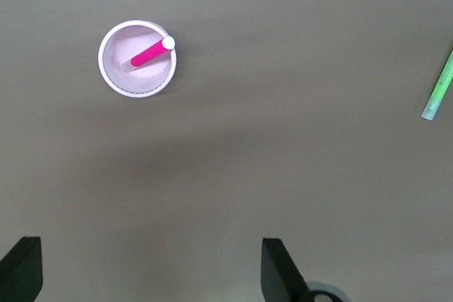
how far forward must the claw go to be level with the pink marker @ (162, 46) 26.9 centimetres
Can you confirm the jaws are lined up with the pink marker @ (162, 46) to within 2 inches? no
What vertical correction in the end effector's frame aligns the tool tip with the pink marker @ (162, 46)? 10.4 centimetres up
